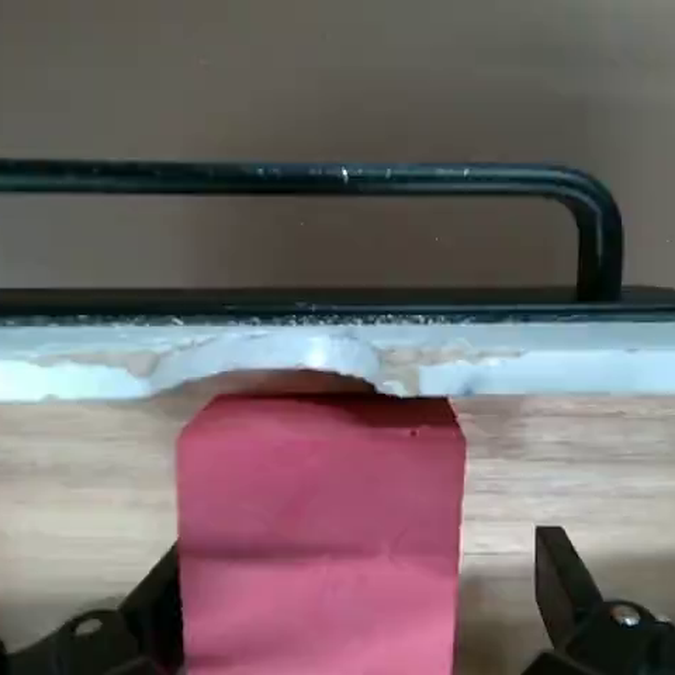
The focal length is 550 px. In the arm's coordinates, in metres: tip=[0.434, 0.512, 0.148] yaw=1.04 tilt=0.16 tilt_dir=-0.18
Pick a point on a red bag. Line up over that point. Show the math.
Red bag: pixel (319, 526)
Going straight down, the gripper lands at: (379, 530)
Error right in the picture ~ -0.012 m
Error up in the picture ~ 0.028 m
Picture right, in the arm's axes = (cos(yaw), sin(yaw)) = (cos(1.04), sin(1.04)) = (0.506, 0.862)
Picture up, in the arm's axes = (-sin(yaw), cos(yaw)) = (-0.862, 0.506)
Move = error right * picture right + error up * picture up = -0.012 * (0.506, 0.862) + 0.028 * (-0.862, 0.506) = (-0.030, 0.004) m
New position = tip + move = (0.434, 0.512) + (-0.030, 0.004) = (0.404, 0.516) m
Length of the move = sqrt((-0.030)**2 + 0.004**2) = 0.030 m
Lined up before moving (within 0.02 m)? 0.030 >= 0.02, so no
